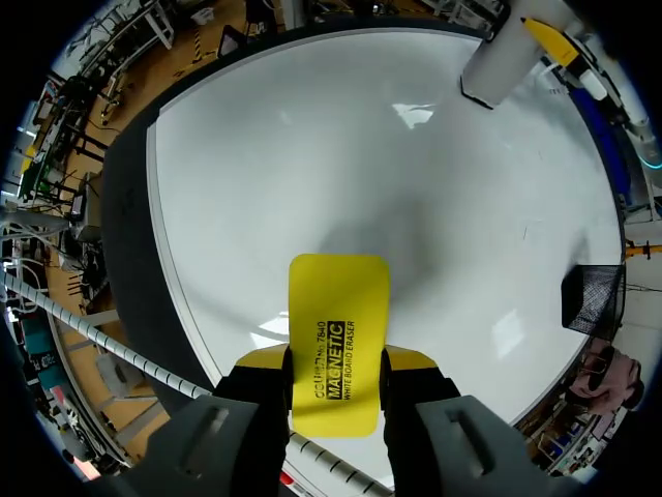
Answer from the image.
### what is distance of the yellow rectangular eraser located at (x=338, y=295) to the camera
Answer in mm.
96

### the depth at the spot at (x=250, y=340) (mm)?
159

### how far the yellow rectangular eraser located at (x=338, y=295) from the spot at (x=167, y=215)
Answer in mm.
185

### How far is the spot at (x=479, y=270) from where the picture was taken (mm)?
163

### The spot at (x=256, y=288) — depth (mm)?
160

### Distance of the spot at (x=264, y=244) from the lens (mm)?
162

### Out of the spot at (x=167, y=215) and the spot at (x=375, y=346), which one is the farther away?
spot at (x=167, y=215)

